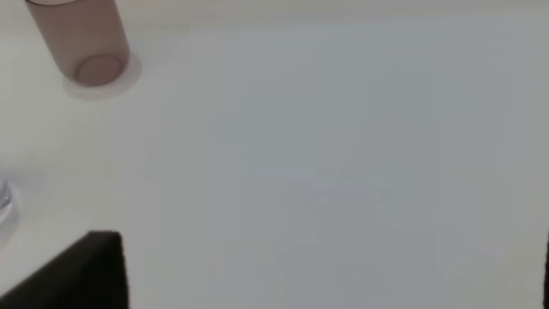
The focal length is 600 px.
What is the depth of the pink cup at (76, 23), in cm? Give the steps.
True size: about 6.6 cm
Endpoints: (44, 40), (116, 4)
Size in pixels = sqrt((116 - 44)^2 + (40 - 4)^2) = 80 px
Distance = focal length * true size / size in pixels = 600 * 6.6 / 80 = 49.5 cm
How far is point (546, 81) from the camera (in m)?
0.541
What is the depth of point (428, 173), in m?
0.471
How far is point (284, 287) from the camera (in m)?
0.408
